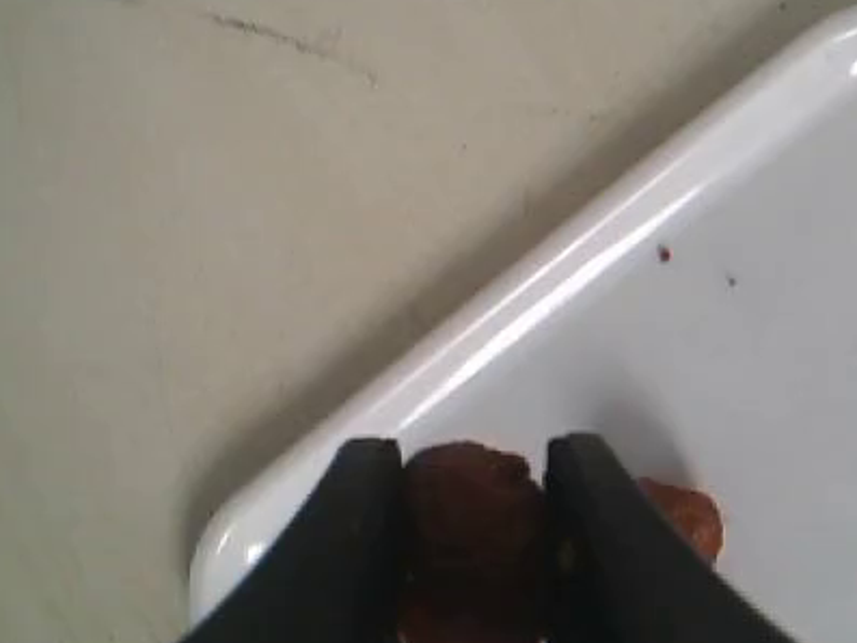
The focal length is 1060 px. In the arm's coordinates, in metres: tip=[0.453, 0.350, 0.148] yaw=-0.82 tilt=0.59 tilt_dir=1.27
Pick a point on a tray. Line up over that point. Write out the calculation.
Tray: at (855, 393)
Spot straight below the gripper: (475, 519)
Gap right in the picture: about 0.049 m
Gap up in the picture: about 0.014 m
Picture right, in the arm's axes = (cos(yaw), sin(yaw)) = (cos(-0.82), sin(-0.82)) = (0.682, -0.731)
Picture up, in the arm's axes = (-sin(yaw), cos(yaw)) = (0.731, 0.682)
Move = gap right * picture right + gap up * picture up = 0.049 * (0.682, -0.731) + 0.014 * (0.731, 0.682) = (0.044, -0.026) m
New position = tip + move = (0.453, 0.350) + (0.044, -0.026) = (0.497, 0.324) m
Length of the move = sqrt(0.044^2 + (-0.026)^2) = 0.051 m
Lined up before the move (within 0.02 m)? 0.051 >= 0.02, so no
